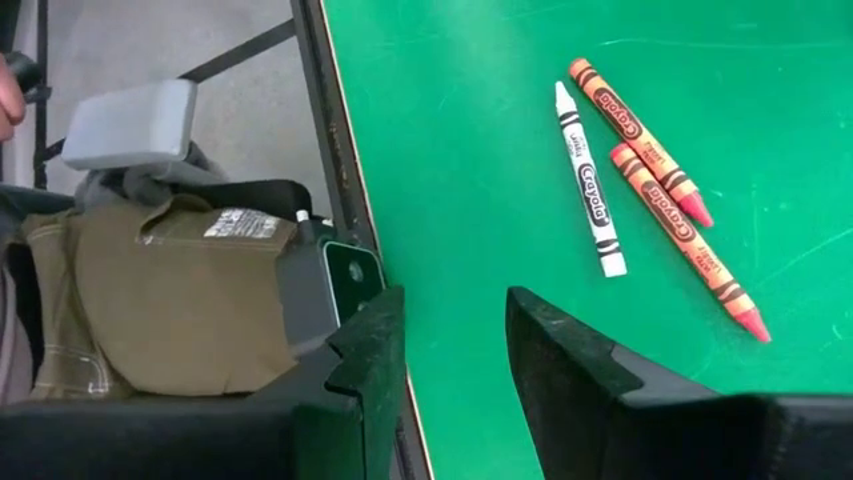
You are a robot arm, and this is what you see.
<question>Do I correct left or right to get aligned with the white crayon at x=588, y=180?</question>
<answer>Right</answer>
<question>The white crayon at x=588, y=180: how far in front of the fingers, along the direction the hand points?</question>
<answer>0.09 meters</answer>
